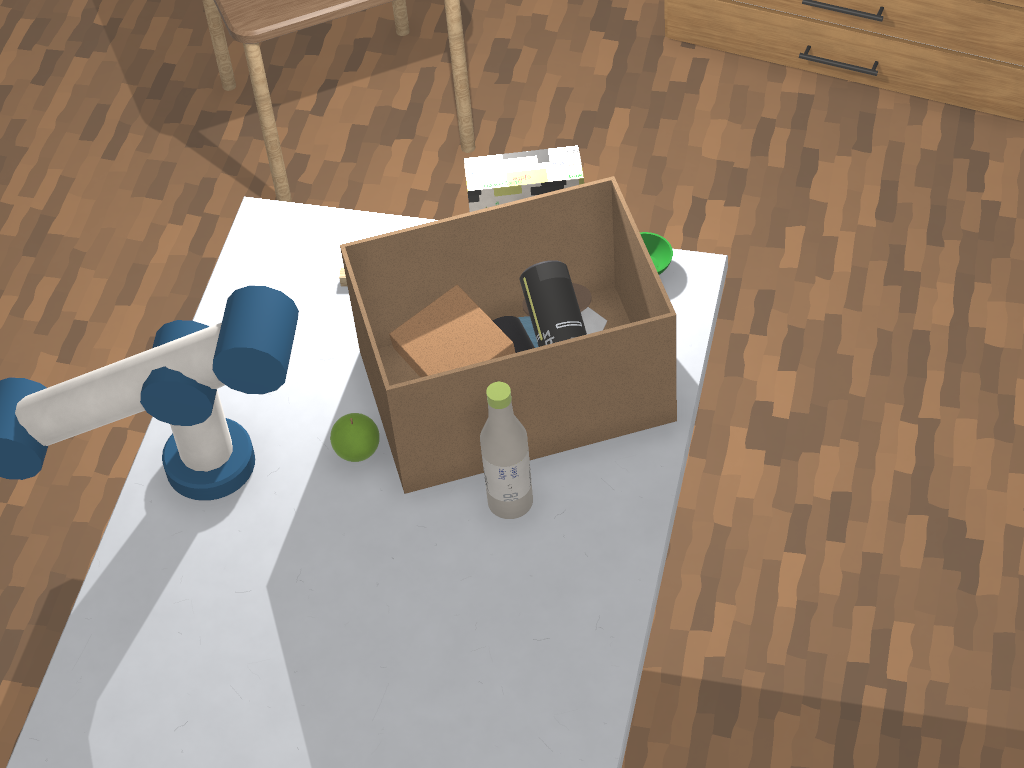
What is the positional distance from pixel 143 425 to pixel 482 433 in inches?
49.03

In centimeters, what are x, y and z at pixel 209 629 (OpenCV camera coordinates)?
(-38.4, 31.2, 261.4)

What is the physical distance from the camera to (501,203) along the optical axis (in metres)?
2.795

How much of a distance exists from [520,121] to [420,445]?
1.568 meters

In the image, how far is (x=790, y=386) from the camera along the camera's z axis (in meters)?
3.638

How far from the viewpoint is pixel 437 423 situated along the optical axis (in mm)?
2636

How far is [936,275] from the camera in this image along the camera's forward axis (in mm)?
3778

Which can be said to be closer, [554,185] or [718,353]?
[554,185]

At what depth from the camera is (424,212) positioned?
3961mm

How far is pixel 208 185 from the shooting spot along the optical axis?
4.044 m

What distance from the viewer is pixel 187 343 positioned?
8.425 feet

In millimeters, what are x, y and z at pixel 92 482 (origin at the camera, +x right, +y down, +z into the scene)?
(-734, 172, 3601)

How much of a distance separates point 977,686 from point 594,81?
1.534 m

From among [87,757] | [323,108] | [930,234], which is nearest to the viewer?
[87,757]

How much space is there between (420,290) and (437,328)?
125 millimetres

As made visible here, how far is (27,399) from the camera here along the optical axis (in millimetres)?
2678
